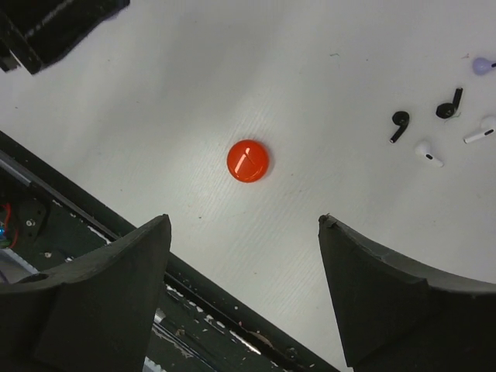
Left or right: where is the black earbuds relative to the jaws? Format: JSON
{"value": "right"}
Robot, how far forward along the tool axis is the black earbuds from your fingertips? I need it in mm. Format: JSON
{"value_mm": 163}
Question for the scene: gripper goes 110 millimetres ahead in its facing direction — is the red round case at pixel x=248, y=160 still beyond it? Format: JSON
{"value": true}
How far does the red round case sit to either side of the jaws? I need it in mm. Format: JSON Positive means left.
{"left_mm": -3}
